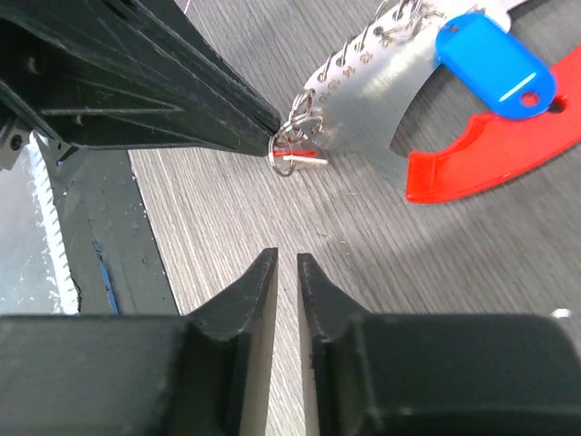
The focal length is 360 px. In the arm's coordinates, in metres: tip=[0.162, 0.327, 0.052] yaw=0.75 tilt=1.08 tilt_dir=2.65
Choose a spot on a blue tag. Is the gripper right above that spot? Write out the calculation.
Blue tag: pixel (487, 58)
Where the gripper would land: (324, 260)
Gap right in the picture ≈ 0.078 m
Gap up in the picture ≈ 0.074 m
Picture right, in the arm's axes = (cos(yaw), sin(yaw)) = (cos(0.75), sin(0.75)) = (0.732, 0.682)
Picture up, in the arm's axes = (-sin(yaw), cos(yaw)) = (-0.682, 0.732)
Move = gap right × picture right + gap up × picture up = 0.078 × (0.732, 0.682) + 0.074 × (-0.682, 0.732) = (0.007, 0.107) m
Goal = tip + move = (0.162, 0.327) + (0.007, 0.107) = (0.169, 0.434) m
Length of the move = √(0.007² + 0.107²) = 0.107 m
Lined up (within 0.02 m)? 0.107 ≥ 0.02, so no
